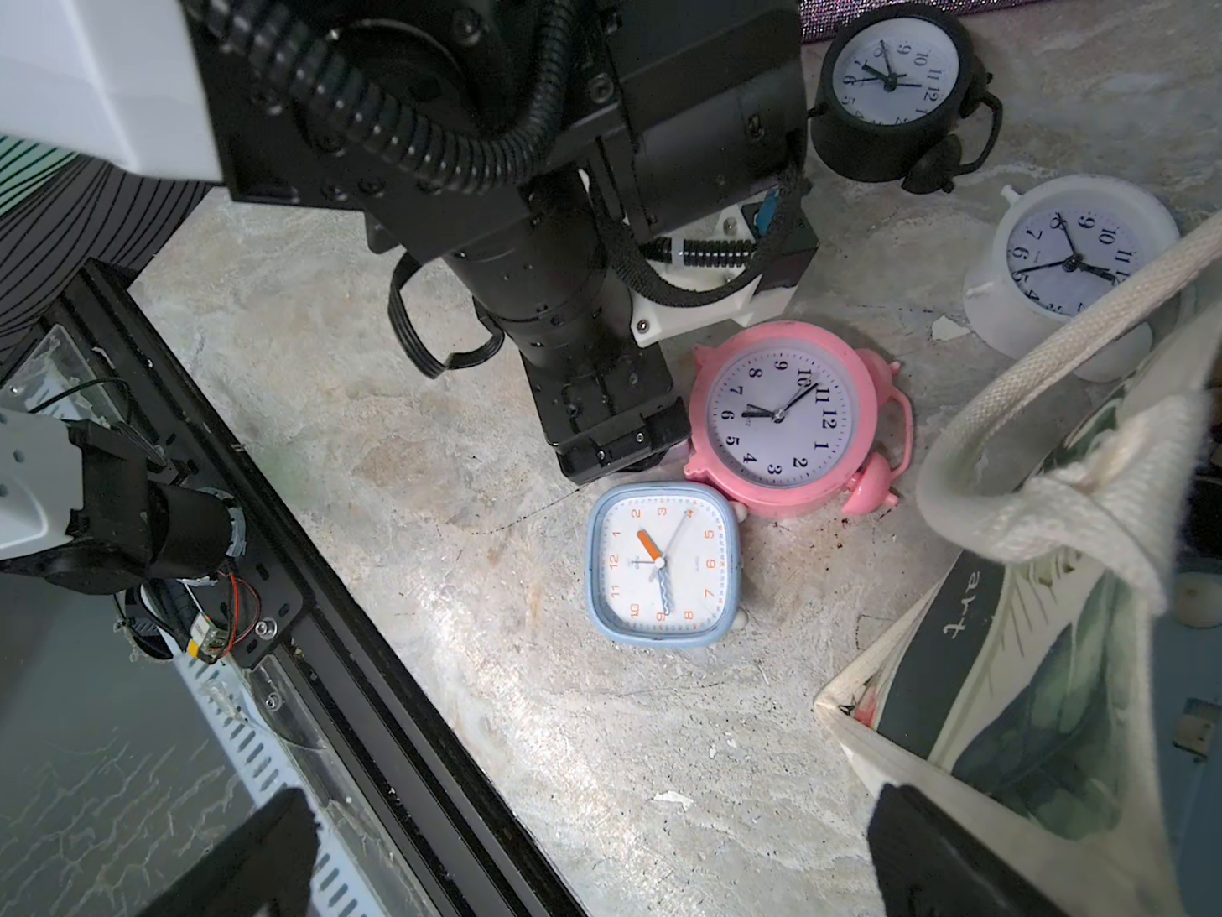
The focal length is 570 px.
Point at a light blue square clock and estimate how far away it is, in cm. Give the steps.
Pixel: (662, 533)
Endpoints: (586, 565), (740, 565)
Size in the image = 740 − 586 = 154 px
Physical size ≈ 9.2 cm
Distance = focal length × physical size ÷ size in the image = 570 × 9.2 ÷ 154 = 34.1 cm
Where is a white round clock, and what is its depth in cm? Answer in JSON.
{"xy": [1086, 228], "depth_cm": 31.3}
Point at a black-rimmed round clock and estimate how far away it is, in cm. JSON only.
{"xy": [907, 78], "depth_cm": 35.0}
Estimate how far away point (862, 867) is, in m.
0.315
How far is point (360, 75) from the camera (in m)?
0.118
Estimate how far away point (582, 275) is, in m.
0.215
